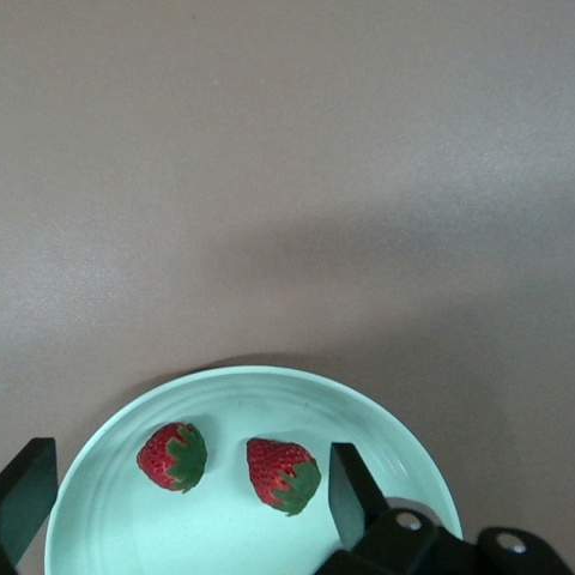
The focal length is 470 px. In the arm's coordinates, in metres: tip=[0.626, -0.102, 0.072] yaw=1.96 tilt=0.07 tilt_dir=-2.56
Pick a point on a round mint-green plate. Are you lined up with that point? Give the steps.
Round mint-green plate: pixel (116, 524)
Spot straight below the gripper: (204, 415)
Error right in the picture ≈ -0.046 m
Error up in the picture ≈ -0.058 m
Picture right, in the arm's axes = (cos(yaw), sin(yaw)) = (cos(1.96), sin(1.96)) = (-0.379, 0.925)
Picture up, in the arm's axes = (-sin(yaw), cos(yaw)) = (-0.925, -0.379)
Move = error right · picture right + error up · picture up = -0.046 · (-0.379, 0.925) + (-0.058) · (-0.925, -0.379) = (0.071, -0.021) m
New position = tip + move = (0.626, -0.102) + (0.071, -0.021) = (0.697, -0.123) m
Distance to move = √(0.071² + (-0.021)²) = 0.074 m
Lined up (within 0.02 m)? 0.074 ≥ 0.02, so no
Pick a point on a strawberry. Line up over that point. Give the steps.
Strawberry: pixel (284, 473)
Spot straight below the gripper: (204, 415)
Error right in the picture ≈ 0.037 m
Error up in the picture ≈ -0.023 m
Picture right, in the arm's axes = (cos(yaw), sin(yaw)) = (cos(1.96), sin(1.96)) = (-0.379, 0.925)
Picture up, in the arm's axes = (-sin(yaw), cos(yaw)) = (-0.925, -0.379)
Move = error right · picture right + error up · picture up = 0.037 · (-0.379, 0.925) + (-0.023) · (-0.925, -0.379) = (0.007, 0.043) m
New position = tip + move = (0.626, -0.102) + (0.007, 0.043) = (0.633, -0.059) m
Distance to move = √(0.007² + 0.043²) = 0.044 m
Lined up before the move (within 0.02 m)? 0.044 ≥ 0.02, so no
